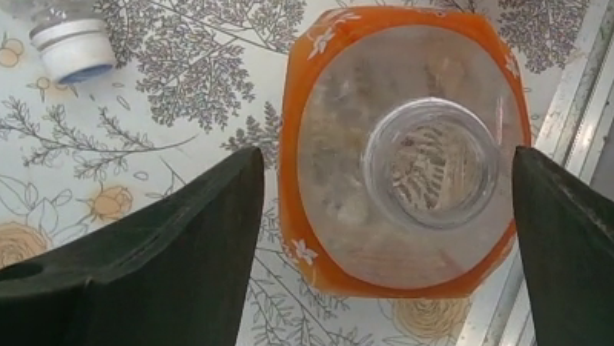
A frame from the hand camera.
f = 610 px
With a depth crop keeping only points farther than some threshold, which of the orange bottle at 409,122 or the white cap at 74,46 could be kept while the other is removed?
The white cap.
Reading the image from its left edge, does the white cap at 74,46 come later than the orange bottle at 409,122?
No.
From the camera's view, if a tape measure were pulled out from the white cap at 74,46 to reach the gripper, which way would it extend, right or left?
Right.
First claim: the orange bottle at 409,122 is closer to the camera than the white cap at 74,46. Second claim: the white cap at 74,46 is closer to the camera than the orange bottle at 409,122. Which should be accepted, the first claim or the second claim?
The first claim.
